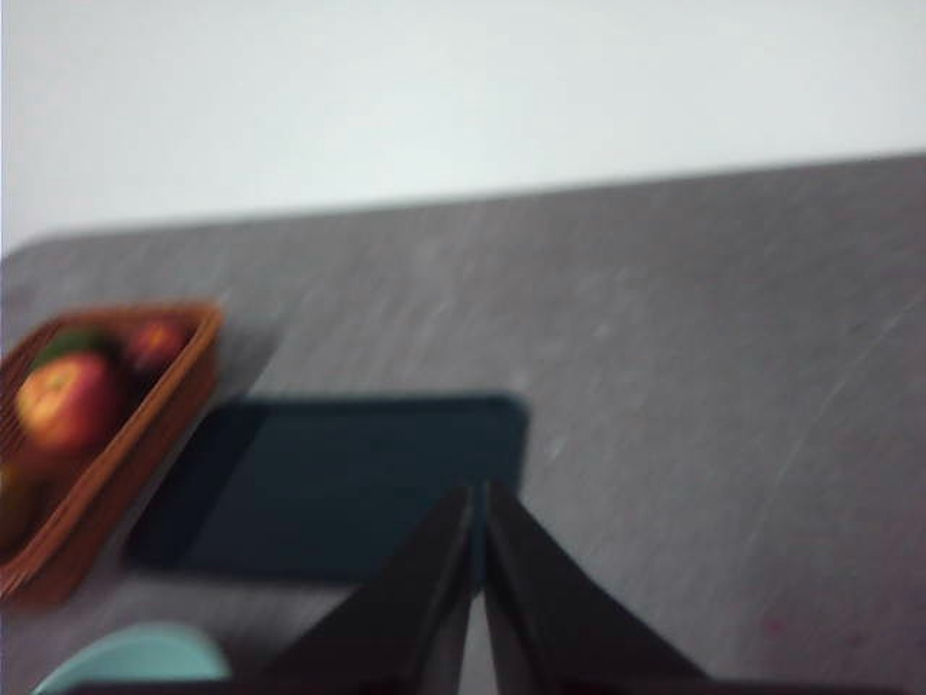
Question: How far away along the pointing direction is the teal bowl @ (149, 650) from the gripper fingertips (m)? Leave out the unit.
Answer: 0.154

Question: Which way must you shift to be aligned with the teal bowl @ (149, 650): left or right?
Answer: left

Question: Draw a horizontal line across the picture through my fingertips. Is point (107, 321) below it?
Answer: no

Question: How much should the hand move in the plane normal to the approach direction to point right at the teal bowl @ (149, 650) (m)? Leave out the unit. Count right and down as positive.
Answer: (-0.168, 0.197)

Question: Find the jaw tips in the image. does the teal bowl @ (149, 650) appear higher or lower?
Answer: lower

